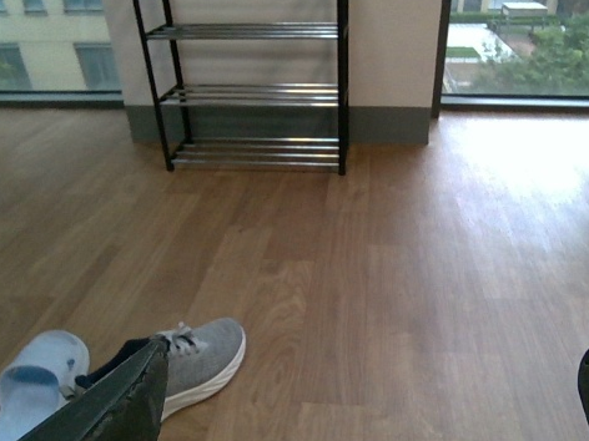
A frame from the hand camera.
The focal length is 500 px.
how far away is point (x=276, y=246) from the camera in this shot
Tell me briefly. Looking through the camera, point (x=276, y=246) is about 1041 millimetres away.
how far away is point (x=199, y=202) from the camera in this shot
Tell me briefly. Looking through the camera, point (x=199, y=202) is about 1240 millimetres away.
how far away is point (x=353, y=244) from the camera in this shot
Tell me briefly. Looking through the camera, point (x=353, y=244) is about 1033 millimetres away.
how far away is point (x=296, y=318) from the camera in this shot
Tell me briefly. Looking through the camera, point (x=296, y=318) is about 831 millimetres away.
